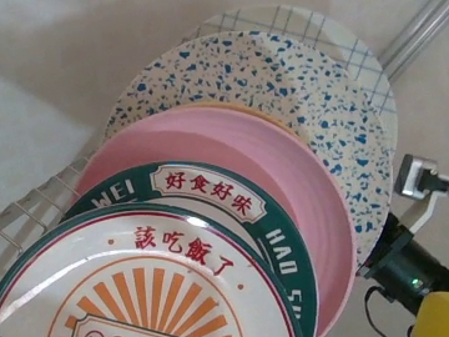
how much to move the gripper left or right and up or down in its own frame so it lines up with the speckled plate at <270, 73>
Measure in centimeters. 8.3 centimeters right and 6.5 centimeters down
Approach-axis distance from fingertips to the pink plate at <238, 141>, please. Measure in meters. 0.229 meters
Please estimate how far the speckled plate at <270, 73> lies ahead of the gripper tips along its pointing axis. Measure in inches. 13.1 inches
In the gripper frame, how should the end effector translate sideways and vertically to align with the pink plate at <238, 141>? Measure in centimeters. 4.5 centimeters right and 7.8 centimeters down
